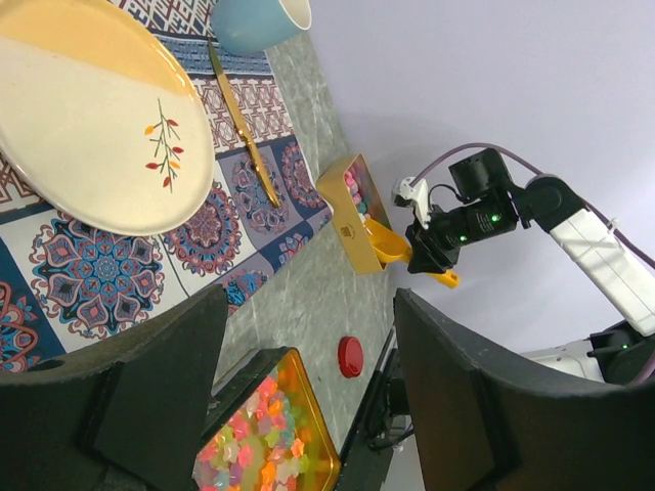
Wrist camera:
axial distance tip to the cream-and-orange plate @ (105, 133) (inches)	7.9
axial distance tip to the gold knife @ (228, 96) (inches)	14.5
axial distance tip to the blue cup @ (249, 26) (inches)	16.2
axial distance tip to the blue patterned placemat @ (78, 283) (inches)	3.3
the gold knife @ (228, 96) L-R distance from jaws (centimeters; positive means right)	-11.7
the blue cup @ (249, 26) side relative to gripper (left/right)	left
